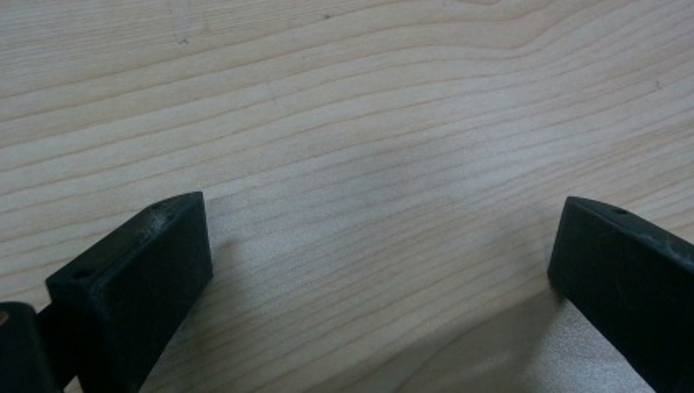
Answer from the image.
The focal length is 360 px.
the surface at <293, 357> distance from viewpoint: 0.093 m
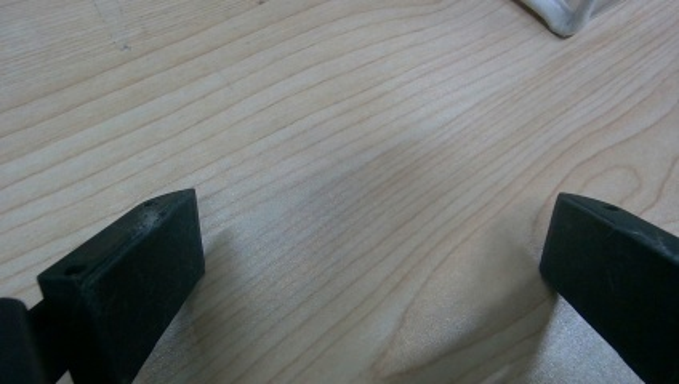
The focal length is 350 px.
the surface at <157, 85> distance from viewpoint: 0.127 m
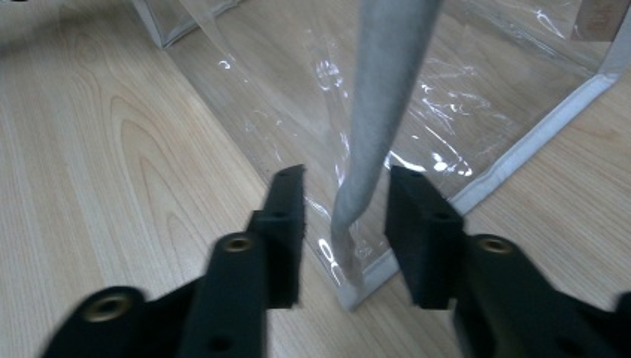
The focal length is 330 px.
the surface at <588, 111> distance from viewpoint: 0.188 m
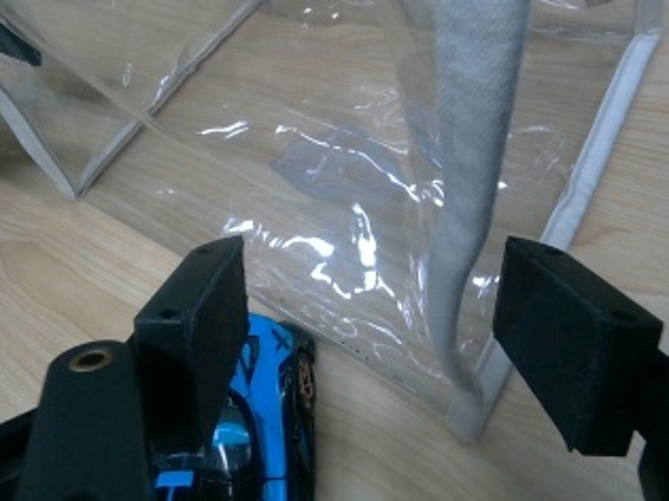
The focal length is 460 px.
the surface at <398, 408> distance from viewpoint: 0.160 m
